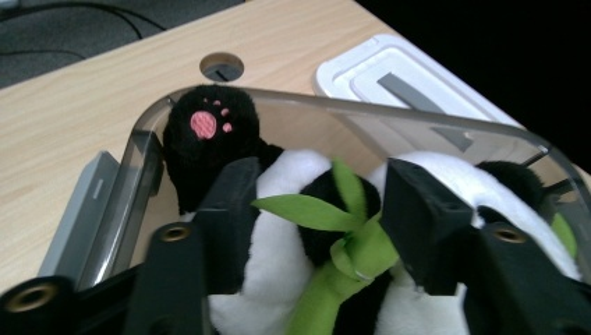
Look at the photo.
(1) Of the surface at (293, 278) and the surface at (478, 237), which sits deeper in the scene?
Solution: The surface at (293, 278) is the more distant one.
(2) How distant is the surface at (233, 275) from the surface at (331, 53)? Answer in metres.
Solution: About 0.361 meters.
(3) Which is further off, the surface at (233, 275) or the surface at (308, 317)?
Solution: I think the surface at (308, 317).
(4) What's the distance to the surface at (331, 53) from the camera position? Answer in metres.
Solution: Estimated at 0.386 meters.
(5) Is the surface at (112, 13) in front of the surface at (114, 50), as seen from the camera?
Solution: No
